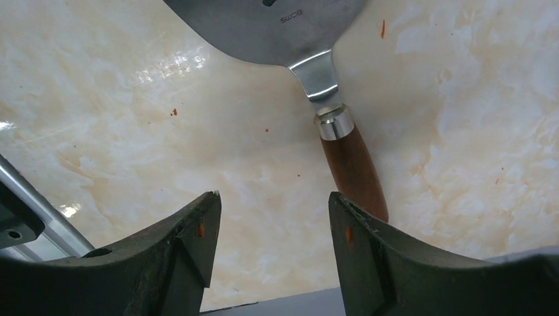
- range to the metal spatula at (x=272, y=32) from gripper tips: 0.08 meters
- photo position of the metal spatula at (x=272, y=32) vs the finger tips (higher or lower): higher
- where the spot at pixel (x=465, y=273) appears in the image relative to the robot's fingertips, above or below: below
